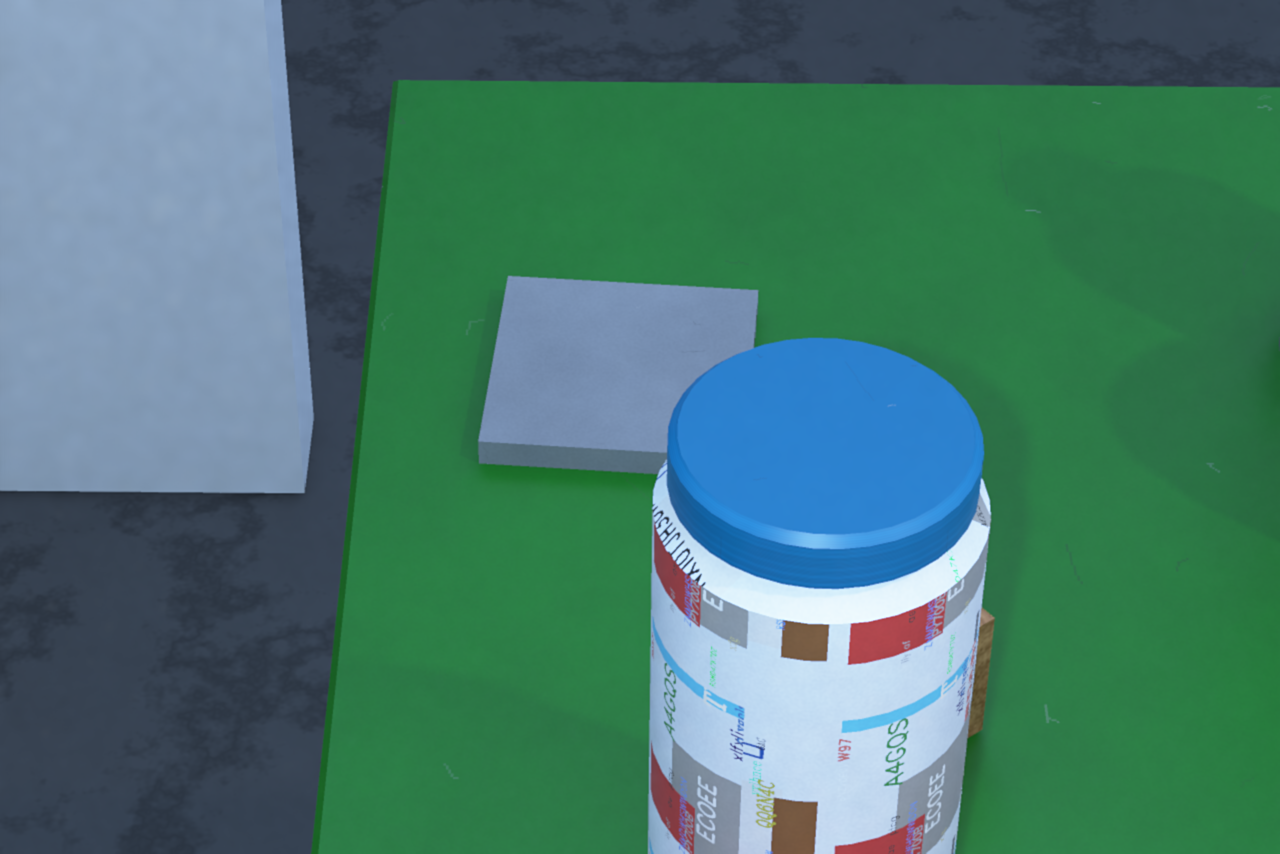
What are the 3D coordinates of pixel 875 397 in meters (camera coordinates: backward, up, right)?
(-0.667, 0.006, 0.049)

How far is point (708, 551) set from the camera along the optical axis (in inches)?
25.62

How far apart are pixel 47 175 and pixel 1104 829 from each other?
127.7cm

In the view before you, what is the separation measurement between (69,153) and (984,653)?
48.91 inches

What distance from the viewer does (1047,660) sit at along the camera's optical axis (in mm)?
824

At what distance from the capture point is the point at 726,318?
3.000 ft

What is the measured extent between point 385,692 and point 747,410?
187mm

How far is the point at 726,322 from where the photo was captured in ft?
2.996

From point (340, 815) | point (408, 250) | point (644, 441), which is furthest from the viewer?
point (408, 250)

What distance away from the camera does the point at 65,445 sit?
6.844 feet

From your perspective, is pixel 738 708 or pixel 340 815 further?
pixel 340 815

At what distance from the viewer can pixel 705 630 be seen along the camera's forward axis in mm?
660

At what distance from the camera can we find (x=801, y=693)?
0.659m

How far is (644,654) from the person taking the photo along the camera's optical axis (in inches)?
32.48

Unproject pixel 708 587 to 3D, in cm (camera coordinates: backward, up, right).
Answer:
(-65.3, -3.2, 1.4)

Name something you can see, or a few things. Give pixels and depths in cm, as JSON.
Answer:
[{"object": "jar", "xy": [814, 605], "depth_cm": 64.6}]

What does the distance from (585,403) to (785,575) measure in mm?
251
